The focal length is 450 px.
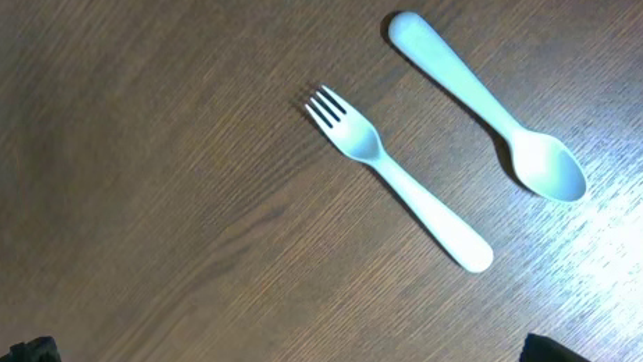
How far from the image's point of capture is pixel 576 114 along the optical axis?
302mm

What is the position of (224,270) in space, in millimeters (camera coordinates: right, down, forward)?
(-68, 63, 312)

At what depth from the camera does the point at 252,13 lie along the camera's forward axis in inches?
11.48

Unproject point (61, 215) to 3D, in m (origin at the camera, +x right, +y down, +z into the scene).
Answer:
(-0.185, 0.024, 0.305)

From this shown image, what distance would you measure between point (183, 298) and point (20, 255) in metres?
0.125

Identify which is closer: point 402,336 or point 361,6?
point 361,6

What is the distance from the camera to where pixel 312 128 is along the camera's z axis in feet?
0.986

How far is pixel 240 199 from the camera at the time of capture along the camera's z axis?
30.6 centimetres

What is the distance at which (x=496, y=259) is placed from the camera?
313 mm

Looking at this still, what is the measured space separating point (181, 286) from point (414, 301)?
0.163 m

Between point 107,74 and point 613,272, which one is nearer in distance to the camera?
point 107,74

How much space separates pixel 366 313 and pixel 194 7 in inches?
9.31

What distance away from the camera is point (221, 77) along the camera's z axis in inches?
11.65

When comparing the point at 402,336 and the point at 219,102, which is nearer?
the point at 219,102

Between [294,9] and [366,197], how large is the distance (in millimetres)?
130

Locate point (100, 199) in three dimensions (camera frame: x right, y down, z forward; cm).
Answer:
(-15.5, 1.3, 30.4)

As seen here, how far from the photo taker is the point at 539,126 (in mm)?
302

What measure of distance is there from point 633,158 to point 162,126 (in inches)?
12.10

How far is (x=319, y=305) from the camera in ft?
1.034

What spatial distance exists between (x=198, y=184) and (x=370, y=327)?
156 millimetres

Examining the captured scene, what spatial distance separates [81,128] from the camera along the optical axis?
29.9 cm
